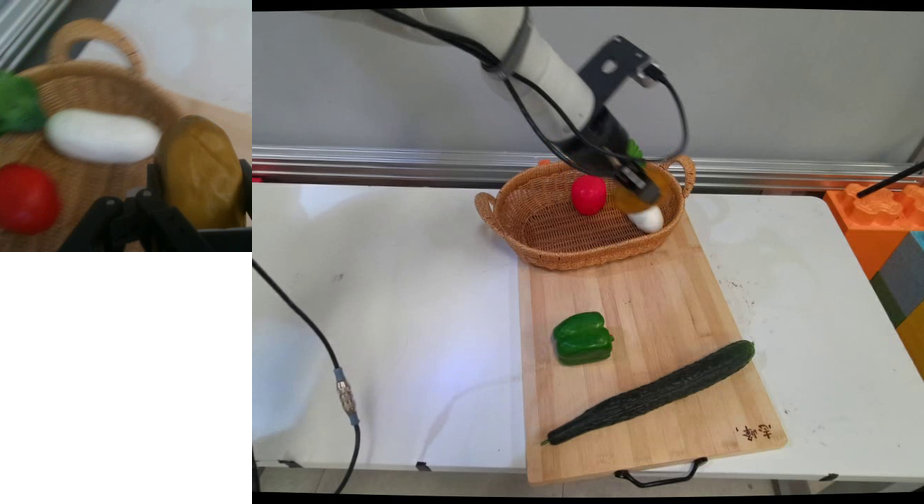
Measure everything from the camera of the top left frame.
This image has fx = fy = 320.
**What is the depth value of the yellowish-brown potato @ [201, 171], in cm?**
15.3 cm.

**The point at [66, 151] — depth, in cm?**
36.4 cm.

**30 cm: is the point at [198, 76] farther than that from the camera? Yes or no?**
Yes.

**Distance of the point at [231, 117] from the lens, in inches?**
15.8 in.

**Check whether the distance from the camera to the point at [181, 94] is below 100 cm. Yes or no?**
Yes.

